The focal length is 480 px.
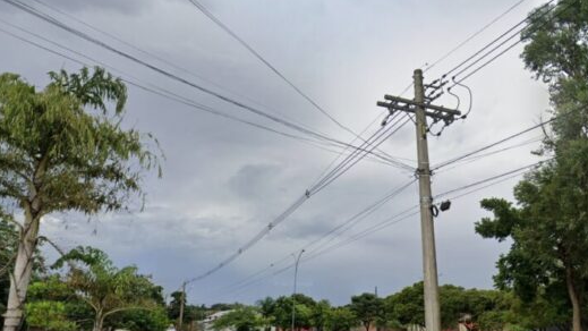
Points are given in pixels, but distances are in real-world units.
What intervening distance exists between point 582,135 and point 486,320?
41.9m

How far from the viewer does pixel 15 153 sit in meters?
15.5

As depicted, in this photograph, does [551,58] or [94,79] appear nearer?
[94,79]

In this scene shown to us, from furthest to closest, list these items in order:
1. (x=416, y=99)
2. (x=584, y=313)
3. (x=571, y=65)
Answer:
1. (x=584, y=313)
2. (x=571, y=65)
3. (x=416, y=99)

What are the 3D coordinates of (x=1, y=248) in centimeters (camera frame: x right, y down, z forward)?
(-916, 265, 1618)

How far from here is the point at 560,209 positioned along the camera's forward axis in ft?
66.2

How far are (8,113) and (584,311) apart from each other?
109 ft

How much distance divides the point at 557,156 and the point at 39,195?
1900 centimetres

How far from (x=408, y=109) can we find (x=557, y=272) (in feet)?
66.1

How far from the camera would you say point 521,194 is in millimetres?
25638

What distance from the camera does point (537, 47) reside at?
22.0 m

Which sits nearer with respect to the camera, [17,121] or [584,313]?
[17,121]

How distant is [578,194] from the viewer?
18132mm

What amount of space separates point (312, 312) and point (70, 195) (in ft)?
193

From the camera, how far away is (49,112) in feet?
48.2

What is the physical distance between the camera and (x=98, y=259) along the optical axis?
15666mm

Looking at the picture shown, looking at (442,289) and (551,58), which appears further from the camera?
(442,289)

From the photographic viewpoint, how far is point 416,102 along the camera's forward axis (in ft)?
42.8

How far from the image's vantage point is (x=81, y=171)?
53.2 feet

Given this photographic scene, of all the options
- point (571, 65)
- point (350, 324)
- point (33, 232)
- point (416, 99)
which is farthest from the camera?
point (350, 324)

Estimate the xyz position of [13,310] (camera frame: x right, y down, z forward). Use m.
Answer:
(-8.29, 4.32, 15.16)

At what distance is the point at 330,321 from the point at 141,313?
2238 centimetres

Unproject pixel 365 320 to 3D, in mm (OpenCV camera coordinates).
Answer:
(11787, 25264, 77594)
